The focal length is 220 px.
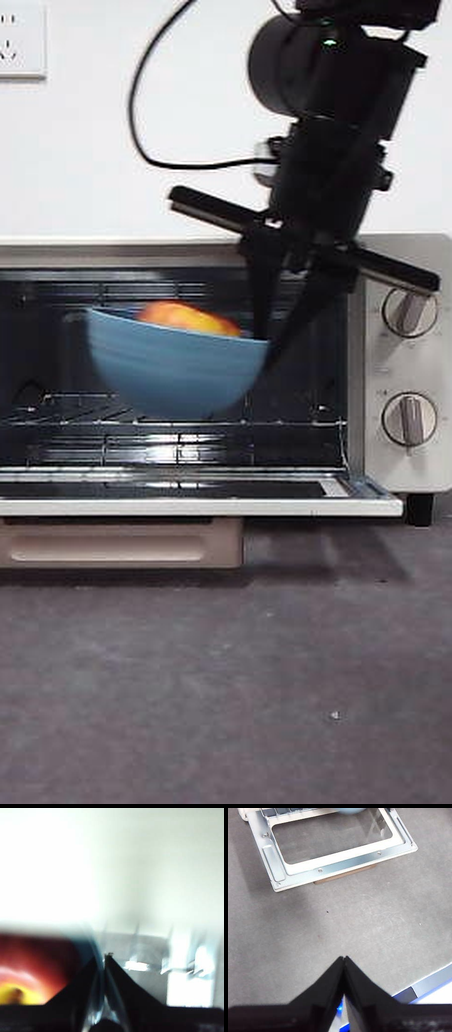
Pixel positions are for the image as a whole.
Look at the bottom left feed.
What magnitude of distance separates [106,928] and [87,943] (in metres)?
0.116

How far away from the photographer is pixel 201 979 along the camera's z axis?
0.736 ft

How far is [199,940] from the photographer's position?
0.221 meters

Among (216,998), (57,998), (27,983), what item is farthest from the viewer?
(216,998)

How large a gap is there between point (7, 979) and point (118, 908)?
0.483 ft

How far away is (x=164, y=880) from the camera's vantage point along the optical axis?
0.221 m

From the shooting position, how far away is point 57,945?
122 millimetres

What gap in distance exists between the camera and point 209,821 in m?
0.203

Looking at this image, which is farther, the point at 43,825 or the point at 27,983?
the point at 43,825

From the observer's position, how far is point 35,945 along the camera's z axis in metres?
0.118

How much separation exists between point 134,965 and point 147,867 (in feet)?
0.340

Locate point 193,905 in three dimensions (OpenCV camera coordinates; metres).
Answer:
(0.078, -0.015, 0.218)

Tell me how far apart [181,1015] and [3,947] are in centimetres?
9.5

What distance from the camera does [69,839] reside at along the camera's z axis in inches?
9.54

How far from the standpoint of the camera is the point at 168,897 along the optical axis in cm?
22.3

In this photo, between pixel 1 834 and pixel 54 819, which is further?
pixel 1 834

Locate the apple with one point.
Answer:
[5, 974]

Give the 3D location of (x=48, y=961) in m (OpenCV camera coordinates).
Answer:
(-0.034, 0.022, 0.116)
